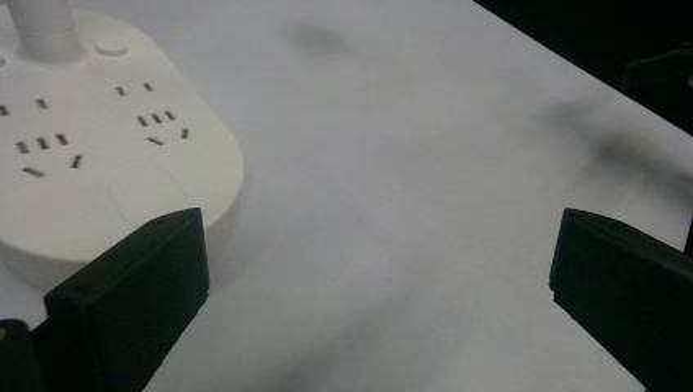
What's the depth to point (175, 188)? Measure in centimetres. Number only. 15
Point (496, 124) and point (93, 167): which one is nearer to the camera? point (93, 167)
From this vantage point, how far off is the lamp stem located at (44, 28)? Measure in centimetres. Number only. 16
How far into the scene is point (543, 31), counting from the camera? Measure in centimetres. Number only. 76
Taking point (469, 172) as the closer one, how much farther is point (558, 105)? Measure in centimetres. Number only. 13
